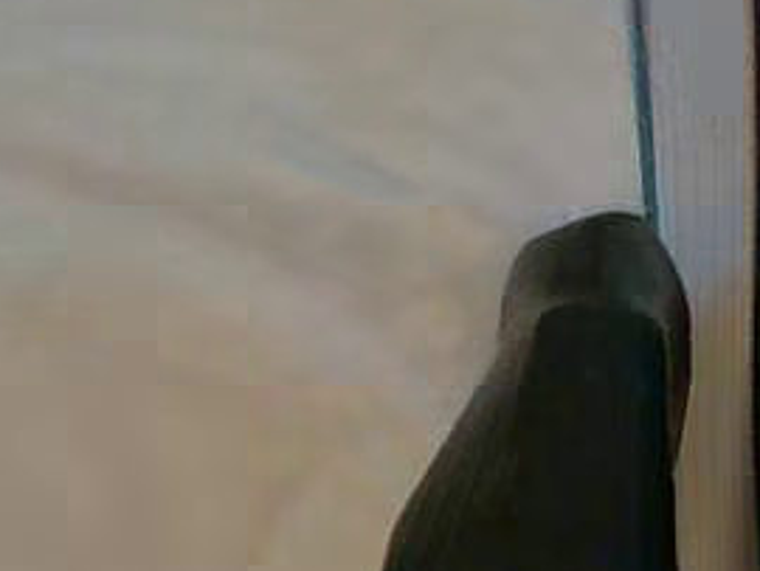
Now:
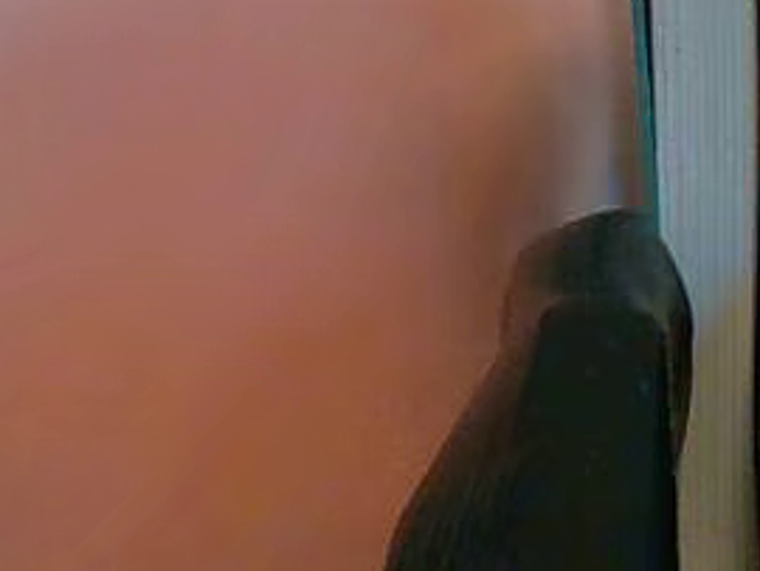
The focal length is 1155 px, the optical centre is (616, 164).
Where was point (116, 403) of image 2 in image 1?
out of view
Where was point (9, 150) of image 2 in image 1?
out of view
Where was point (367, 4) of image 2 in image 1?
out of view
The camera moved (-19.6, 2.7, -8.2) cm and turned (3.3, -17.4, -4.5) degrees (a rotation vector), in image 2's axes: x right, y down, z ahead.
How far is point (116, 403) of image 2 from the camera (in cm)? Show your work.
Match in image 1: out of view, so can't triangulate
Depth: about 16.3 cm
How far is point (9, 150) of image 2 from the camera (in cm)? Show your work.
Match in image 1: out of view, so can't triangulate
Depth: about 18.3 cm
